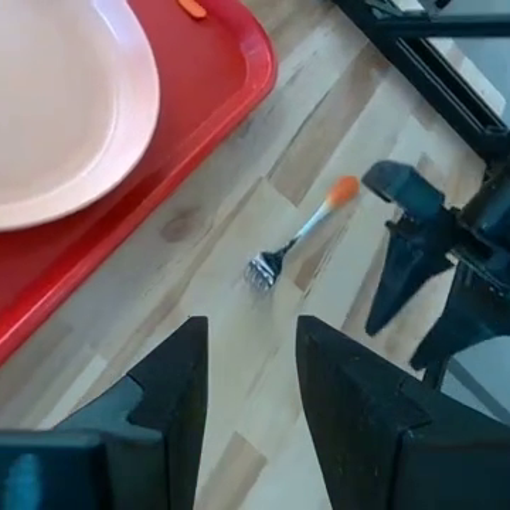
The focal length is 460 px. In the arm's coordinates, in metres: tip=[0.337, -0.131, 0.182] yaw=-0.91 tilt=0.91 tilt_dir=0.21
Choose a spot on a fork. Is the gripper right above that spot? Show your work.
Fork: pixel (269, 265)
Going straight down, the gripper lands at: (69, 418)
Error right in the picture ≈ 0.141 m
Error up in the picture ≈ 0.123 m
Picture right, in the arm's axes = (cos(yaw), sin(yaw)) = (cos(-0.91), sin(-0.91)) = (0.614, -0.790)
Picture up, in the arm's axes = (-sin(yaw), cos(yaw)) = (0.790, 0.614)
Move = error right · picture right + error up · picture up = 0.141 · (0.614, -0.790) + 0.123 · (0.790, 0.614) = (0.184, -0.036) m
Target = tip + move = (0.337, -0.131) + (0.184, -0.036) = (0.521, -0.167) m
Distance to move = √(0.184² + (-0.036)²) = 0.187 m
Lined up (within 0.02 m)? 0.187 ≥ 0.02, so no
